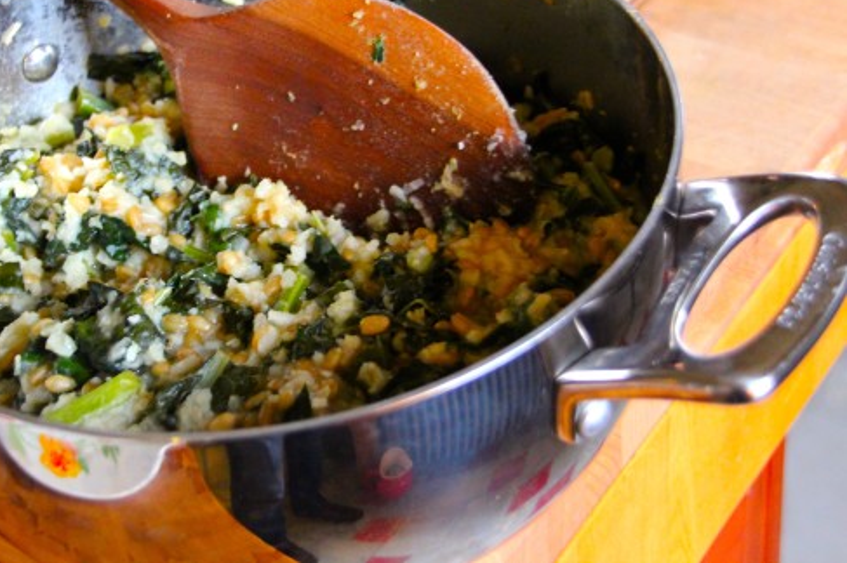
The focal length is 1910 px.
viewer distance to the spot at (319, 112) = 23.2 in
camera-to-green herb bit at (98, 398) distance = 20.2 in
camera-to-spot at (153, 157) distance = 23.9 in
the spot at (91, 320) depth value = 21.6 in
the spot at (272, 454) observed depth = 17.4 in
